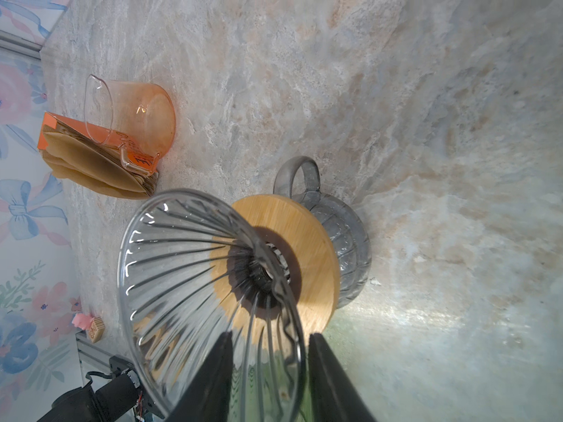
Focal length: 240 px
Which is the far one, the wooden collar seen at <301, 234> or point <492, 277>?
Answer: point <492, 277>
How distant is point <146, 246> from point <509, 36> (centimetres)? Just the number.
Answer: 26.5
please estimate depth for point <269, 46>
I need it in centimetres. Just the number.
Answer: 26.0
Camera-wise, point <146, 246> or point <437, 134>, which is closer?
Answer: point <146, 246>
